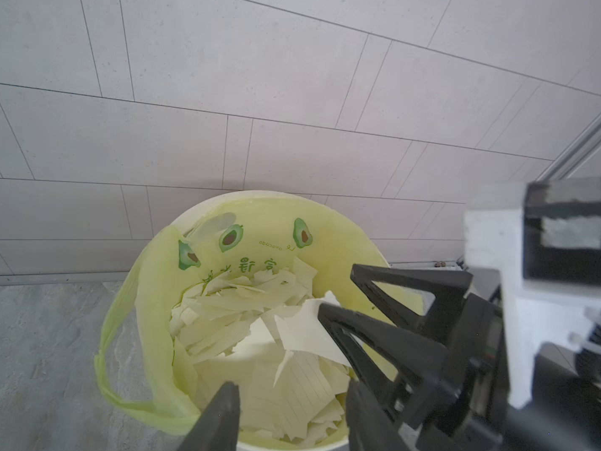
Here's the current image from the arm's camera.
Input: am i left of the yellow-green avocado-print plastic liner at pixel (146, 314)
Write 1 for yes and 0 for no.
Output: 0
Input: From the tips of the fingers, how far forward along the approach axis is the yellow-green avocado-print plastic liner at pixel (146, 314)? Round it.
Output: 5 inches.
